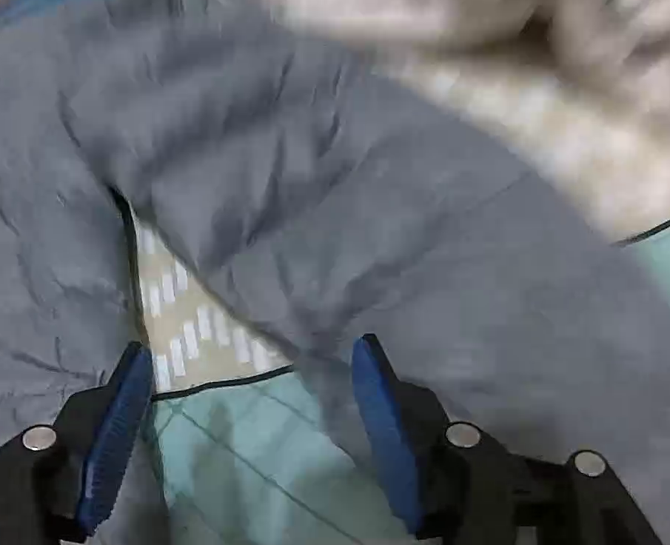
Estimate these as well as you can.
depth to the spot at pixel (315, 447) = 168 millimeters.
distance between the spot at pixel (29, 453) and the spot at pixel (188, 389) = 125 millimeters.
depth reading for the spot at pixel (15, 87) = 250 millimeters.
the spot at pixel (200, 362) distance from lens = 192 millimeters.
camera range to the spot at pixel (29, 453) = 62 millimeters.
